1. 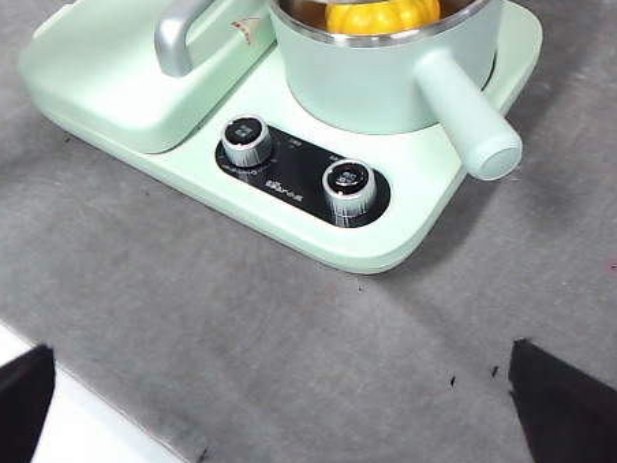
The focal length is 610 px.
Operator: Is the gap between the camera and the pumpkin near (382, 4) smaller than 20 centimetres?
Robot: No
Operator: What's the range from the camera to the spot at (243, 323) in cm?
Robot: 42.7 centimetres, roughly.
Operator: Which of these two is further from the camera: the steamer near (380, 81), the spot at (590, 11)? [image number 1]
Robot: The spot at (590, 11) is further away.
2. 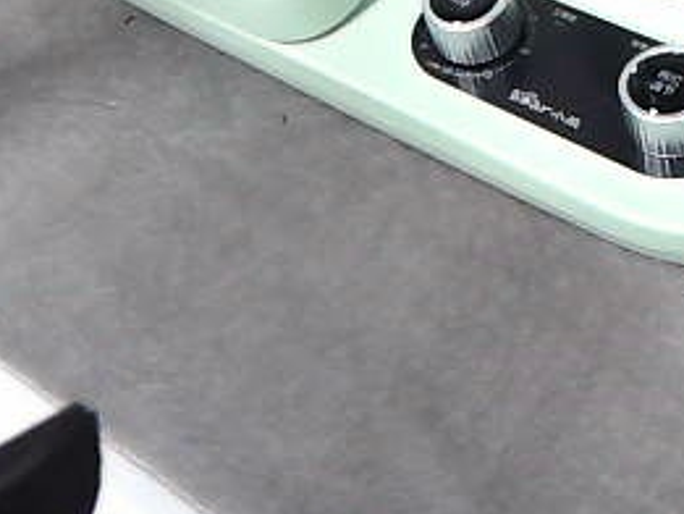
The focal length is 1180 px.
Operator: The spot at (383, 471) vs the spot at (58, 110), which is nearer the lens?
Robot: Closer: the spot at (383, 471)
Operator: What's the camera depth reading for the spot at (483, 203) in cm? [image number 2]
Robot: Roughly 46.2 centimetres from the viewpoint.
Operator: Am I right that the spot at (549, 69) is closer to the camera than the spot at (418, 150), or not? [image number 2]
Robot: Yes
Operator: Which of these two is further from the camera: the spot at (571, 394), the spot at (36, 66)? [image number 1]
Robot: The spot at (36, 66).
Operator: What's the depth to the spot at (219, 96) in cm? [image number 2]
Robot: I'd estimate 53.5 centimetres.
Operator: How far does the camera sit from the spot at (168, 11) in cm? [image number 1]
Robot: That's 42.6 centimetres.
